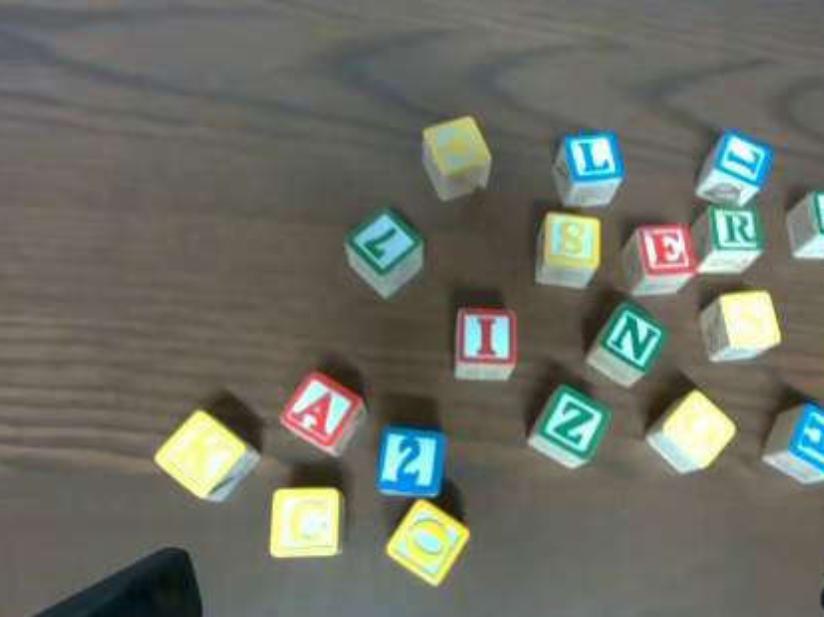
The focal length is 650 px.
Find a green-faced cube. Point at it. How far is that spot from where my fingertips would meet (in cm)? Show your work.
Where the fingertips would meet: at (499, 587), depth ≈ 9.5 cm
Green-faced cube: at (566, 436), depth ≈ 32.2 cm
Forward = object depth - fingertip depth = 32.2 - 9.5 = 22.7 cm
Right of the fingertips ≈ 3.1 cm
Down from the fingertips ≈ 0.5 cm
Straight-line distance = sqrt(forward^2 + right^2 + down^2) = sqrt(22.7^2 + 3.1^2 + 0.5^2) = 22.9 cm
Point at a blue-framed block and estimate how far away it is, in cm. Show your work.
Pixel: (411, 454)
Edges: (378, 459), (443, 465)
Apparent span = sqrt((443 - 378)^2 + (465 - 459)^2) = 65 px
True span ≈ 3.1 cm
Depth = focal length * true span / apparent span = 650 * 3.1 / 65 = 31.0 cm
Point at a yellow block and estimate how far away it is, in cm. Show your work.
Pixel: (428, 540)
Edges: (410, 568), (447, 513)
Apparent span = sqrt((447 - 410)^2 + (568 - 513)^2) = 66 px
True span ≈ 2.9 cm
Depth = focal length * true span / apparent span = 650 * 2.9 / 66 = 28.6 cm
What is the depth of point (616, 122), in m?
0.414
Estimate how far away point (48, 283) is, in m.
0.340
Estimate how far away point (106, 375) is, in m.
0.331
